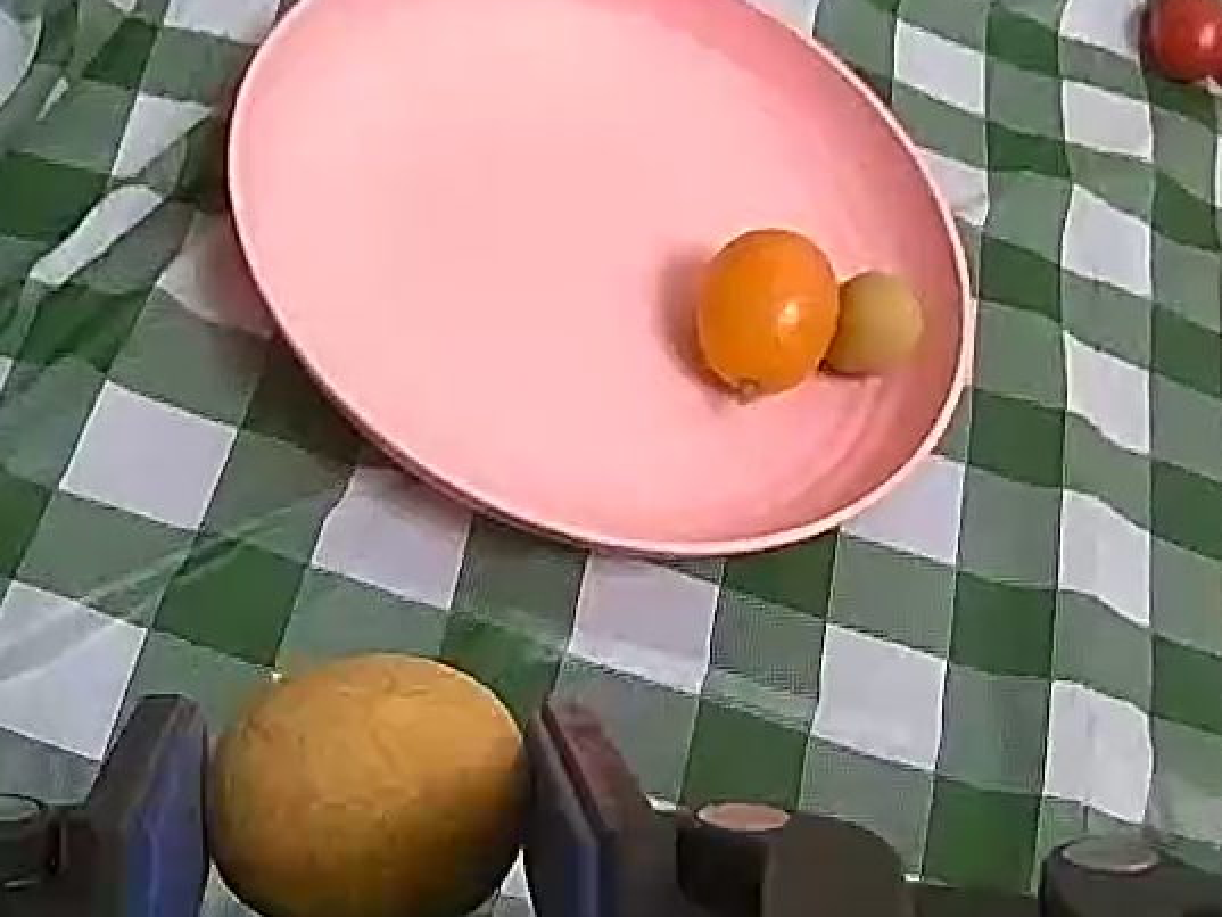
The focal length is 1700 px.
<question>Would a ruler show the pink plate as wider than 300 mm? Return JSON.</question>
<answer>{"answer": false}</answer>
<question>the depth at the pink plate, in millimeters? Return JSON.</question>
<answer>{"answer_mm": 453}</answer>
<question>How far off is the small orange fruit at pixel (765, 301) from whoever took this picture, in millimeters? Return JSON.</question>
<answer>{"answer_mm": 410}</answer>
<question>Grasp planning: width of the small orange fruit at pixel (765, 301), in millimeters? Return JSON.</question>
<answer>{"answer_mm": 36}</answer>
